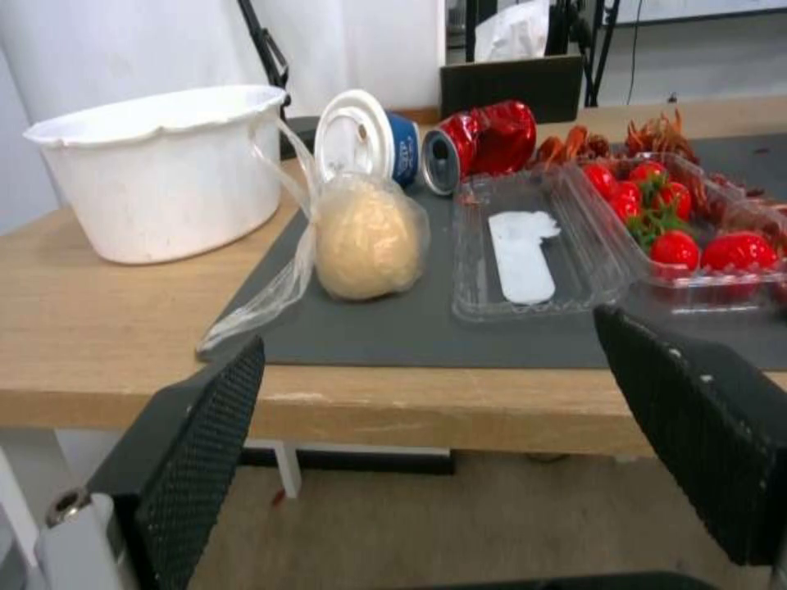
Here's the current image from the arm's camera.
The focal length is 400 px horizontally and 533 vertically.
Please identify which of the dough ball at <370, 242> and the crushed red can at <490, 140> is nearest the camera. Reply in plain English.
It's the dough ball.

From this photo, how wide is the dough ball at <370, 242>? Reply in plain English.
That'd be about 7.7 cm.

